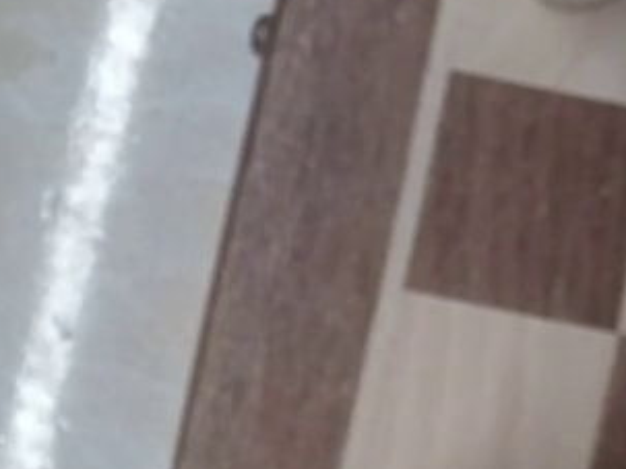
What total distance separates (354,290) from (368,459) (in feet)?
0.076

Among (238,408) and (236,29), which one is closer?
(238,408)

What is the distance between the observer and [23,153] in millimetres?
173

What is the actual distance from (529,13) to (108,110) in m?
0.071

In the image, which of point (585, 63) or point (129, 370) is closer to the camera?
point (585, 63)

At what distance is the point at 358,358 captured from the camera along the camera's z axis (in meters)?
0.143

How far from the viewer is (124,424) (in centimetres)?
17.1

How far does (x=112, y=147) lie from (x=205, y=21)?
26 millimetres

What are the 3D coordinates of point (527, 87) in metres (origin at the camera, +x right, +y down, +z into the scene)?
(0.029, -0.020, 0.141)

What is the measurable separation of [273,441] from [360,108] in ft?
0.154

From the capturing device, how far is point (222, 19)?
0.169 meters

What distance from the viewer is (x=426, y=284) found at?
0.142 meters

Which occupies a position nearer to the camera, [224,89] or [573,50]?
[573,50]

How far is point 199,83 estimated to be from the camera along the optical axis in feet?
0.557

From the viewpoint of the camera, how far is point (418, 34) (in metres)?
0.142

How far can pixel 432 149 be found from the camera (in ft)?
0.466

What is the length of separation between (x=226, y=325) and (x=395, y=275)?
0.024 meters

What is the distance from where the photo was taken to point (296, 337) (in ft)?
0.473

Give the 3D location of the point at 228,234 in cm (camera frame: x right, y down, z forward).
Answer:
(-1.2, 0.0, 14.5)

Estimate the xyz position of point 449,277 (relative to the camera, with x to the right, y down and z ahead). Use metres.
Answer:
(0.018, 0.006, 0.142)

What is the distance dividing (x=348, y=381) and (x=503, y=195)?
0.033m
